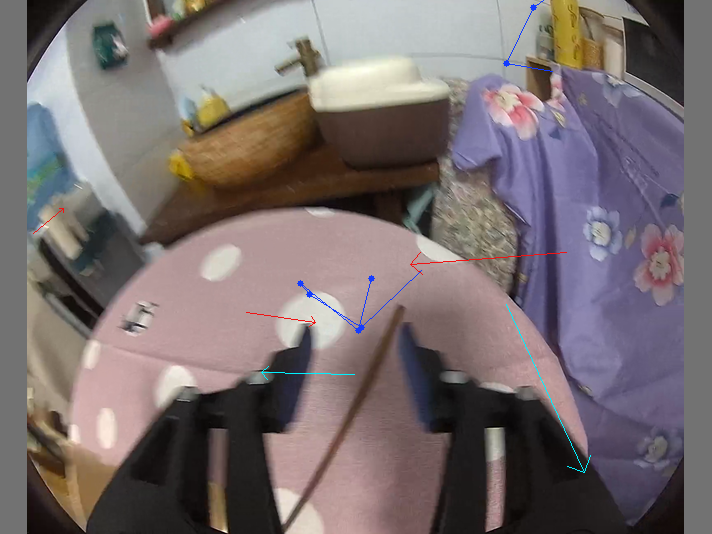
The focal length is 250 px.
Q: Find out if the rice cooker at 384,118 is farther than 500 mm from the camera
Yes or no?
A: No.
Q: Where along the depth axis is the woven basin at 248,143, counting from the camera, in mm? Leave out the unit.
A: 401
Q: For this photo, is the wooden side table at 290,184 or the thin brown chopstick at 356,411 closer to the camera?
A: thin brown chopstick
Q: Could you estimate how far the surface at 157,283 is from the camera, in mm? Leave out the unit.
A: 339
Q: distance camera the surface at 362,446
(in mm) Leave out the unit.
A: 157
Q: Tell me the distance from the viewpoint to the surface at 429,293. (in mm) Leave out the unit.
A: 237
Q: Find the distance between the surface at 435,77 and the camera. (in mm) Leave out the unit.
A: 621
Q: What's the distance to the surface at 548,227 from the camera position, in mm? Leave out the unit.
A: 366
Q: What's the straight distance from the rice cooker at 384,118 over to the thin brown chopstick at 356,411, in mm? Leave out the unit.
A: 355
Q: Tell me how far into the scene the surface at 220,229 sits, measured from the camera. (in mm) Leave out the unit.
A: 397
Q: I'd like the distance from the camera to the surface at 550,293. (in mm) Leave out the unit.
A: 425
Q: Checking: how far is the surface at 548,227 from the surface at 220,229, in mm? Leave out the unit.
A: 597
